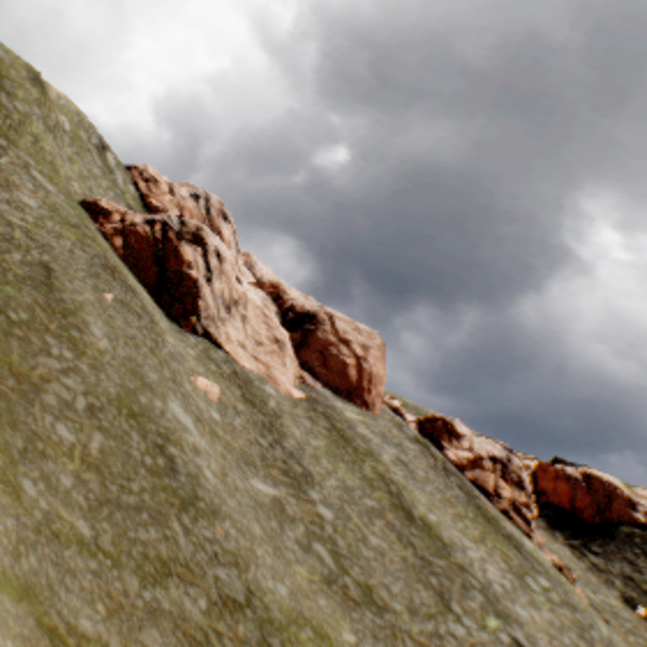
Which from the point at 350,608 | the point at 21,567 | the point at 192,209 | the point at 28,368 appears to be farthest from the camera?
the point at 192,209

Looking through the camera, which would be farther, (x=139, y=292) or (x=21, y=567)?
(x=139, y=292)

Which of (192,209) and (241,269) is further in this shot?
(241,269)

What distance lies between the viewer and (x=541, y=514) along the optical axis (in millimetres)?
68218

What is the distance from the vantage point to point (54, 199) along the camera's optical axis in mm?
42035

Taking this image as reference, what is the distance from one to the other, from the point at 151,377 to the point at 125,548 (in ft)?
34.6

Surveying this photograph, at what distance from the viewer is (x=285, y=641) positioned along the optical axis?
24944 millimetres

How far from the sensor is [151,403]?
98.6ft

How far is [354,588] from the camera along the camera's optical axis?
32.0 m

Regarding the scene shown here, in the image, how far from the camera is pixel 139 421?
28.2 metres

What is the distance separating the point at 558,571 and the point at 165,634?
1385 inches

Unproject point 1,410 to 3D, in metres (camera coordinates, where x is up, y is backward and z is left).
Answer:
(-2.69, -22.55, 10.16)

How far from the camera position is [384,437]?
50.2 m

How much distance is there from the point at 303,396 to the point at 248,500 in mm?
16595

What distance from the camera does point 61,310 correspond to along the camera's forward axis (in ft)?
99.6

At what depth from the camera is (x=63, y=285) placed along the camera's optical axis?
3261cm

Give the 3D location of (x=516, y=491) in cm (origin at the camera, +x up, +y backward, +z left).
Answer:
(-1198, -6198, -1383)

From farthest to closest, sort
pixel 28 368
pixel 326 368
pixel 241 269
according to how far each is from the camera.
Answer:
pixel 241 269, pixel 326 368, pixel 28 368

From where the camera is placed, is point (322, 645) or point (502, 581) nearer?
point (322, 645)

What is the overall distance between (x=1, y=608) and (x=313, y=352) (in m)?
38.3

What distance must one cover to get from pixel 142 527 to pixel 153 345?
13.6m

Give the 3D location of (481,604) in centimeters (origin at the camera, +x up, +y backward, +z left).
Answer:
(-1216, -3739, -661)

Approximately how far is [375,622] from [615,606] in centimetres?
3169
